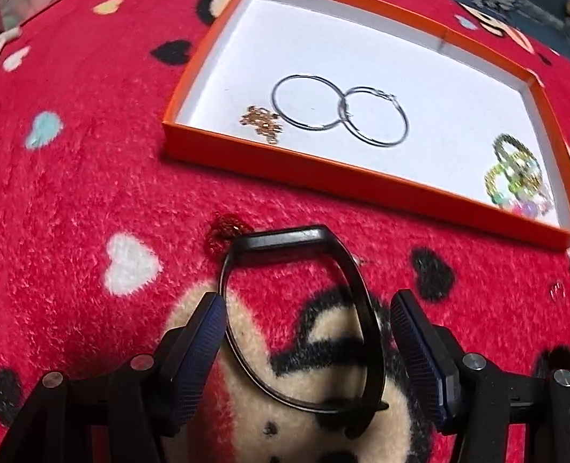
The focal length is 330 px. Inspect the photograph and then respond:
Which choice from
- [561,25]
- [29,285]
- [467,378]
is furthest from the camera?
[561,25]

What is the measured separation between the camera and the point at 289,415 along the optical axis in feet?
0.43

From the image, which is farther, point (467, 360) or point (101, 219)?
point (101, 219)

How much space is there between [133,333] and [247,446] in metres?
0.07

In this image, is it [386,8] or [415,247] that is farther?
[386,8]

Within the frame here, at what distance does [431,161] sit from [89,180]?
21.0 cm

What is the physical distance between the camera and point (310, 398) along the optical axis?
0.439 ft

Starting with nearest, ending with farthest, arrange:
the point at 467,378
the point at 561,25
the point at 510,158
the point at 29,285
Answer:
the point at 467,378
the point at 29,285
the point at 510,158
the point at 561,25

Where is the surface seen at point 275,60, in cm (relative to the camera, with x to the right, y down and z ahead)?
(-0.8, -12.0, 20.9)

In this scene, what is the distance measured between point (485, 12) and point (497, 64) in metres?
1.48

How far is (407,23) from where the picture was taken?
0.24 meters

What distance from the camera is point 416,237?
176 mm

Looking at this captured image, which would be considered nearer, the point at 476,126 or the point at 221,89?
the point at 221,89

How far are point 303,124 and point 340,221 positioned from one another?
0.210 feet

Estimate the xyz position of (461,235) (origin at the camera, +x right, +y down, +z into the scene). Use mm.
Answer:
(109, 4, 184)

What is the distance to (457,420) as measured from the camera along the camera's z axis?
0.203 feet

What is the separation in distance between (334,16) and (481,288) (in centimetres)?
24.9

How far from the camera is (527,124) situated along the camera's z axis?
24.4 cm

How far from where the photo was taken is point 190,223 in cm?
15.9

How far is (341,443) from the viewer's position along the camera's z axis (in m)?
0.13

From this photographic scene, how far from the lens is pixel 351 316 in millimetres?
152

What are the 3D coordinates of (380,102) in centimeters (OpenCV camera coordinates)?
(6.6, -8.9, 21.0)

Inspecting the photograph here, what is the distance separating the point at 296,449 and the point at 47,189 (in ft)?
0.61
